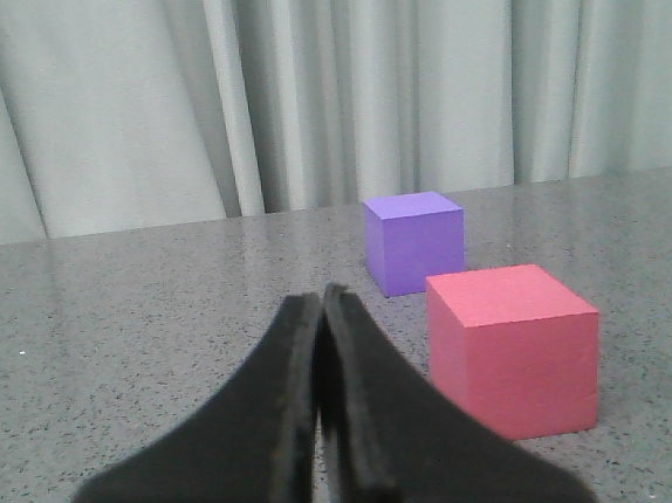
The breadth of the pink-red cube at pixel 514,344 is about 8.1 cm.
